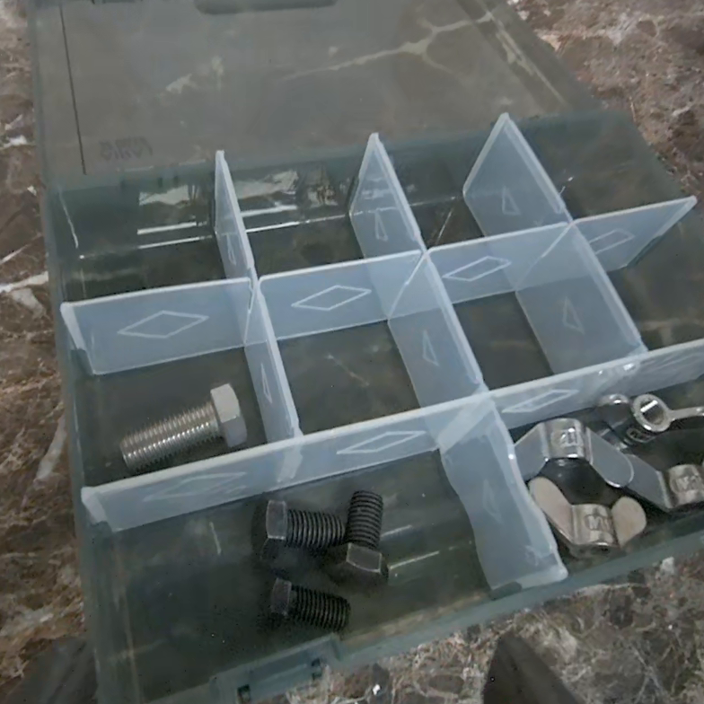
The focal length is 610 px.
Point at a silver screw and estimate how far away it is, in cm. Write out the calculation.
Location: (203, 424)
Endpoints: (119, 447), (242, 411)
Apparent span = √((242 − 119)² + (447 − 411)²) = 128 px
Actual span ≈ 5.1 cm
Depth = focal length × actual span / apparent span = 610 × 5.1 / 128 = 24.3 cm
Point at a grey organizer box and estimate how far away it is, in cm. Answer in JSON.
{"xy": [425, 289], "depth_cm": 25.1}
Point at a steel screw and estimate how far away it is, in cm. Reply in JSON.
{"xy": [293, 603], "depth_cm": 22.1}
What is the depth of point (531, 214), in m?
0.29
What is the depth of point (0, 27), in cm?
36.4
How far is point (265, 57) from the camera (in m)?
0.38
